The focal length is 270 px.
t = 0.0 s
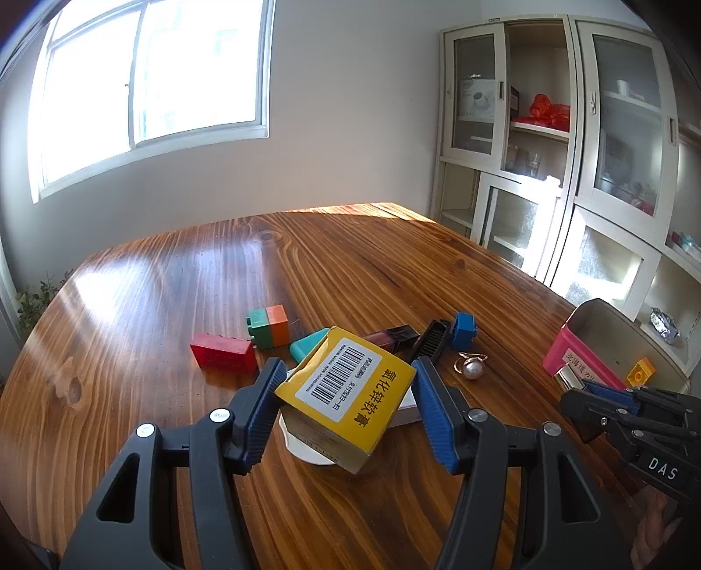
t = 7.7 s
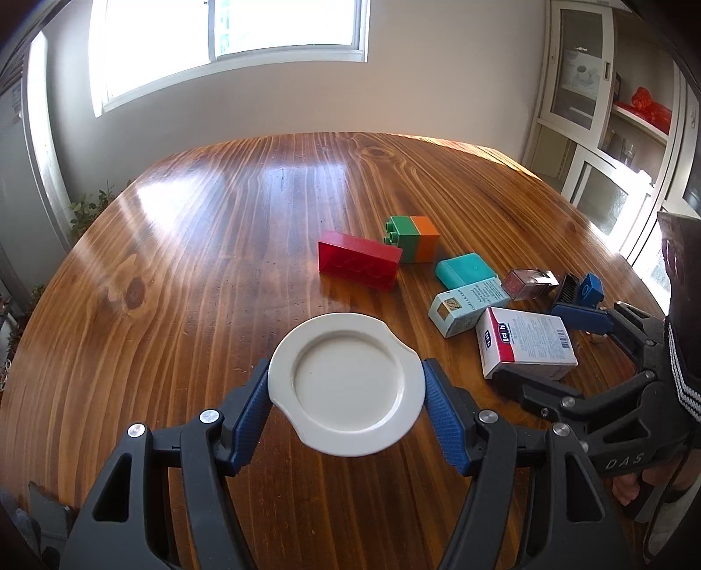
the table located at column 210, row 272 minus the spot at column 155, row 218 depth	-73 millimetres.
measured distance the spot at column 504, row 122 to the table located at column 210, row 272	1528 millimetres.
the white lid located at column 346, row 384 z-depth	108 millimetres.
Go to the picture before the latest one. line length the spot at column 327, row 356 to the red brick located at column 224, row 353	161 millimetres.
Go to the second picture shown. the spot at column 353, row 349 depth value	119 millimetres.
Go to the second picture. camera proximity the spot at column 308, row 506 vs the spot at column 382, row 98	The spot at column 308, row 506.
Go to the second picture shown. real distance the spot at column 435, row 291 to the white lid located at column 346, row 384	136 millimetres.
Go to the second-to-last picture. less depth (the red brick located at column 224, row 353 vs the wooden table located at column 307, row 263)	The red brick.
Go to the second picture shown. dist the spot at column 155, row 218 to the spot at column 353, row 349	346 millimetres.
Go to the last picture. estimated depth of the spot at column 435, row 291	215 millimetres.
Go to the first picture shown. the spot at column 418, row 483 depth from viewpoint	156 millimetres.
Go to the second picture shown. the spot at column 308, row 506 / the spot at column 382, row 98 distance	1284 millimetres.
